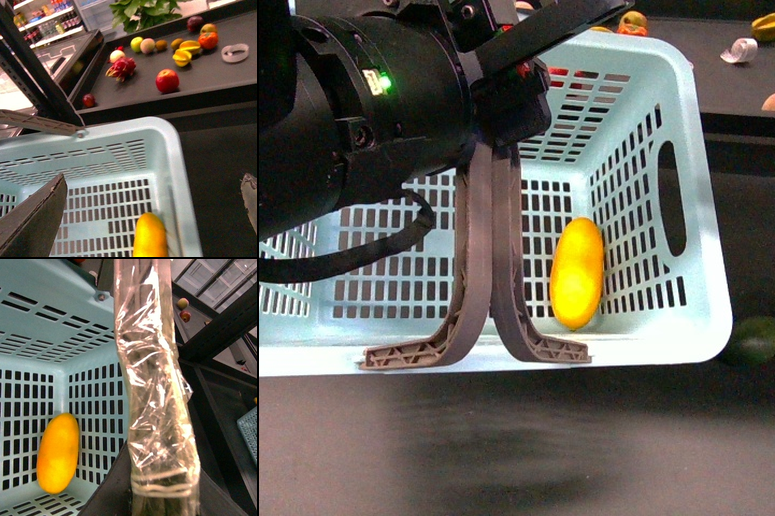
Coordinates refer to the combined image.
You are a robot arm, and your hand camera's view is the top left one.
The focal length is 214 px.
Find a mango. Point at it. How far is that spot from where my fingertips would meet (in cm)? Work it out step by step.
Where the fingertips would meet: pixel (148, 178), depth ≈ 10.0 cm
Mango: pixel (150, 236), depth ≈ 32.5 cm
Ahead = object depth − fingertip depth = 32.5 − 10.0 = 22.5 cm
Right of the fingertips ≈ 2.1 cm
Down from the fingertips ≈ 13.8 cm
Straight-line distance = √(ahead² + right² + down²) = √(22.5² + 2.1² + 13.8²) = 26.5 cm
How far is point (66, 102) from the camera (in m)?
0.835
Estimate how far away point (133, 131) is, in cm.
28.3
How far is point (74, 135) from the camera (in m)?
0.289
